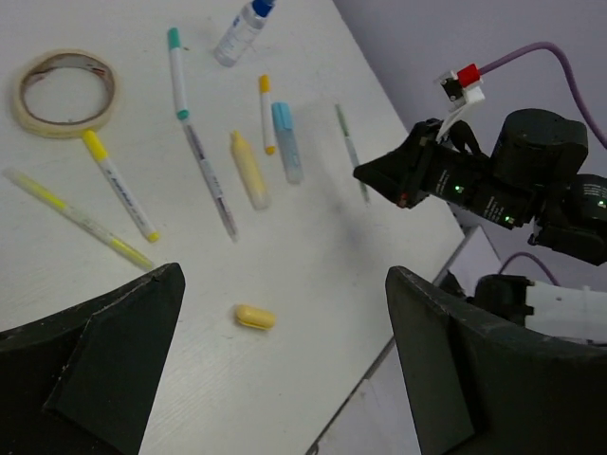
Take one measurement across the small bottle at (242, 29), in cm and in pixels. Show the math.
True size: about 3.1 cm
Opposite edges: (232, 22), (254, 37)
Apparent size = sqrt((254 - 232)^2 + (37 - 22)^2) = 27 px
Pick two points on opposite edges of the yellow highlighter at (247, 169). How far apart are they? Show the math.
True size: about 10.5 cm
Opposite edges: (233, 131), (263, 209)
Apparent size = sqrt((263 - 233)^2 + (209 - 131)^2) = 84 px
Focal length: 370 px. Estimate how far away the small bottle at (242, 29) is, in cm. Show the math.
Distance from the camera = focal length * true size / apparent size = 370 * 3.1 / 27 = 42.5 cm
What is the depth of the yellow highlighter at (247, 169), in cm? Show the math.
Distance from the camera = focal length * true size / apparent size = 370 * 10.5 / 84 = 46.2 cm
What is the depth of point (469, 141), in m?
0.415
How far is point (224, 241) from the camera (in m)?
0.422
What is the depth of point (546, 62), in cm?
60.6
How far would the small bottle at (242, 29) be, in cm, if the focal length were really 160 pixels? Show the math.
Distance from the camera = focal length * true size / apparent size = 160 * 3.1 / 27 = 18.4 cm
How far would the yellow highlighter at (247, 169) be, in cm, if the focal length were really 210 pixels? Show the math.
Distance from the camera = focal length * true size / apparent size = 210 * 10.5 / 84 = 26.2 cm
